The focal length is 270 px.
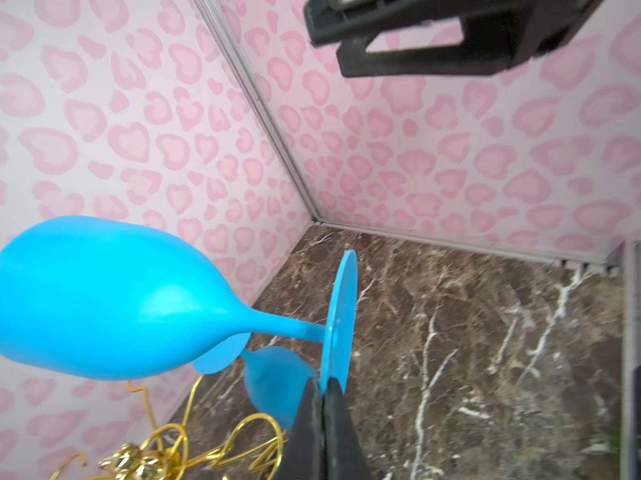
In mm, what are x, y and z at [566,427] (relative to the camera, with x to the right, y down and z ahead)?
(331, 235, 358)

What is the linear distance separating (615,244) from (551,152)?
0.699 ft

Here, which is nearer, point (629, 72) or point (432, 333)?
point (629, 72)

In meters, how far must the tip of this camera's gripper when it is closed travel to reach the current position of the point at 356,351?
0.48

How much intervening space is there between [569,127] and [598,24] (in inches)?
5.04

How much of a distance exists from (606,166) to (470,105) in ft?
0.74

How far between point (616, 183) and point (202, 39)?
0.83m

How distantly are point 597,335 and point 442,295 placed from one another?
22.6 cm

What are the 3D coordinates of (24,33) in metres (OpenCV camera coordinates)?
(-0.458, -0.301, 0.419)

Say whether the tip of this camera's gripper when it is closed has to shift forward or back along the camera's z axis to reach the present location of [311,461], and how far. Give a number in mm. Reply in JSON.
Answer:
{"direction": "back", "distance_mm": 34}

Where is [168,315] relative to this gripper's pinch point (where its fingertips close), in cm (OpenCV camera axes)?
(-6.7, -1.9, 2.3)

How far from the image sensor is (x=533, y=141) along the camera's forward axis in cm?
45.4

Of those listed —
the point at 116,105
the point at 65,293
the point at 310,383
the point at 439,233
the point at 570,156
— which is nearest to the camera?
the point at 310,383

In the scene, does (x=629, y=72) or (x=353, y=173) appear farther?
(x=353, y=173)

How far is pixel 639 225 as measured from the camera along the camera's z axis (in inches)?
17.72

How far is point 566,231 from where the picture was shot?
0.53m

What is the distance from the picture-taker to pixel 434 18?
0.09 m

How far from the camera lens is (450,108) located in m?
0.49

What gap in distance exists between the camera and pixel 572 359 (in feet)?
1.32

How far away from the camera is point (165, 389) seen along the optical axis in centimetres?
64.3

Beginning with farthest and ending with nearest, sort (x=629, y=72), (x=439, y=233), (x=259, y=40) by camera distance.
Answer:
(x=439, y=233), (x=259, y=40), (x=629, y=72)

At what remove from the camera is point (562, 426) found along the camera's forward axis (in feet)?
1.18

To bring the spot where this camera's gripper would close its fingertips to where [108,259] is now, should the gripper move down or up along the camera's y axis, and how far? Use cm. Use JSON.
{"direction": "up", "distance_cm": 4.2}

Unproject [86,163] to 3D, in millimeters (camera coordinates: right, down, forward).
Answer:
(-425, -132, 492)

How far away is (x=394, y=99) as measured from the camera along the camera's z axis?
1.756ft
